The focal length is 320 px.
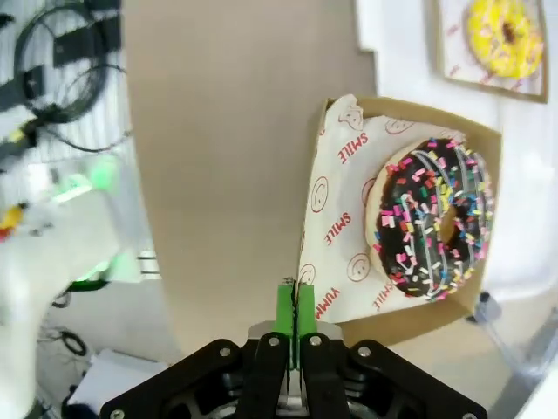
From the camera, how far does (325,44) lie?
10.57 inches

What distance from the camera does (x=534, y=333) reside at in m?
0.387

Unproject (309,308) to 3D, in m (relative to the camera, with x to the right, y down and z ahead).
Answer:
(0.010, 0.037, 0.125)

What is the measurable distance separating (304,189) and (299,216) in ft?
0.100

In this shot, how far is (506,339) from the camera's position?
1.275 ft

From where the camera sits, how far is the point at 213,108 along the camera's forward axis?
29.8 cm

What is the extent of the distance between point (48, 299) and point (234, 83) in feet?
1.187

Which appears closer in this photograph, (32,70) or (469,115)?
(469,115)

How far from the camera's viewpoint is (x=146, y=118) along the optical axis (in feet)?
0.998

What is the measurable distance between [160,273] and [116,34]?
1.239 ft

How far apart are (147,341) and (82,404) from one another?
583 millimetres

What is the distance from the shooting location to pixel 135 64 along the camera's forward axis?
0.283 meters

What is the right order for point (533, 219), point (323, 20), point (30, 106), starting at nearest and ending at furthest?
1. point (323, 20)
2. point (533, 219)
3. point (30, 106)

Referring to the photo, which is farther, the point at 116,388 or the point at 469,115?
the point at 116,388

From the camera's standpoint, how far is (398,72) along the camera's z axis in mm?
270

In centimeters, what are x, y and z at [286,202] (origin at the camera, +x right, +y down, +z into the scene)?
(0.3, -1.5, 33.0)

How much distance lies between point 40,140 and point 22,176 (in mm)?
102

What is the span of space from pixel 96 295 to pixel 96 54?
4.935ft

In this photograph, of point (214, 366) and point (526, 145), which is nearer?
point (214, 366)

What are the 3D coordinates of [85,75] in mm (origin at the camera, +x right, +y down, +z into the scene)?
(-331, -234, 418)

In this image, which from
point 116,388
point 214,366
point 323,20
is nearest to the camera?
point 214,366

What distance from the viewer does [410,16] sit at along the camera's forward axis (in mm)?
247

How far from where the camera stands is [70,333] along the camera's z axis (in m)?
1.655
